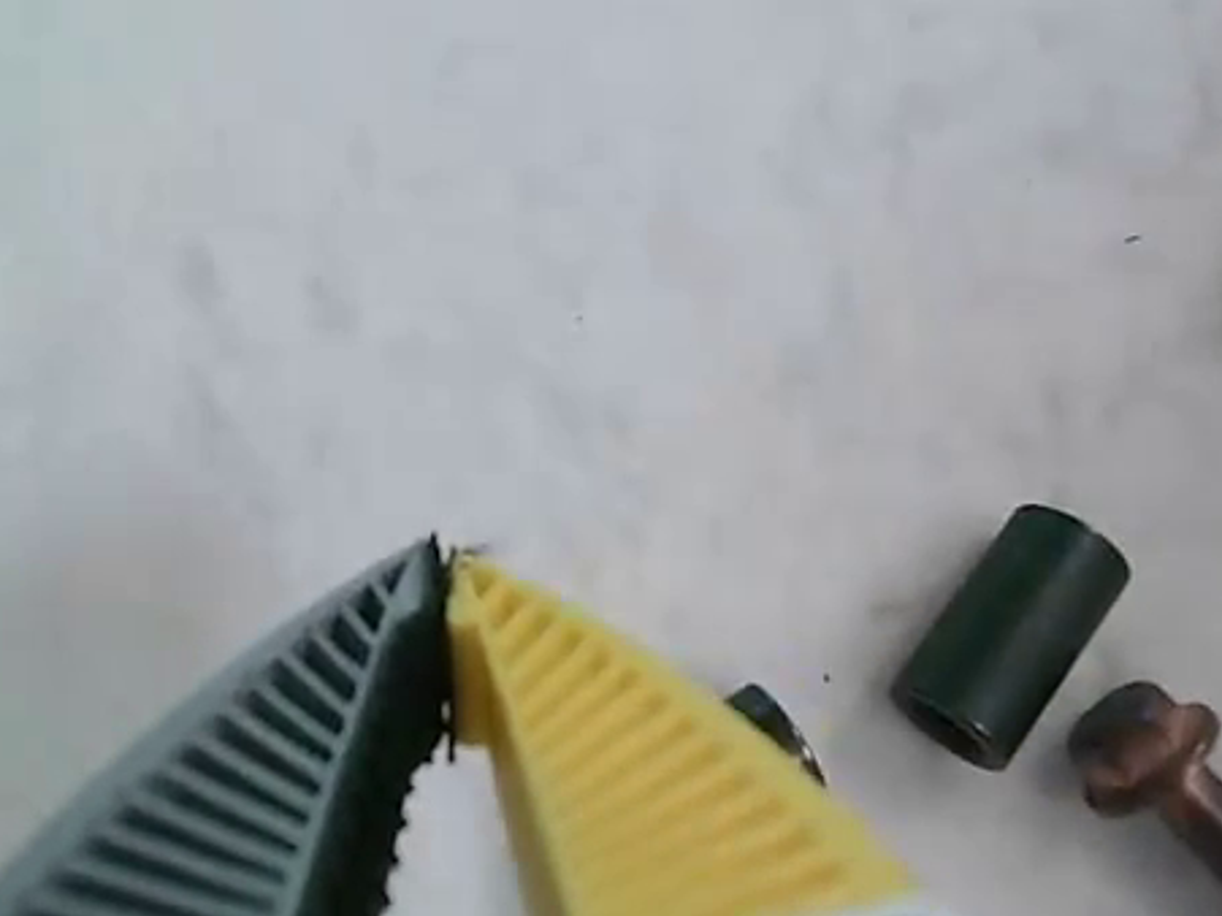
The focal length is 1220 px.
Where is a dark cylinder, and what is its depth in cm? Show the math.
Pixel: (979, 681)
Opposite edges: (938, 740), (1083, 524)
Apparent size = √((1083 − 938)² + (740 − 524)²) = 260 px
True size ≈ 3.6 cm
Depth = focal length × true size ÷ apparent size = 1220 × 3.6 ÷ 260 = 16.9 cm
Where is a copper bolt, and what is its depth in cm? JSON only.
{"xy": [1142, 746], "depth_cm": 15.4}
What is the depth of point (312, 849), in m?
0.089
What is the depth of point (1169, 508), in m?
0.179
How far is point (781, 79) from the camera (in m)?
0.208
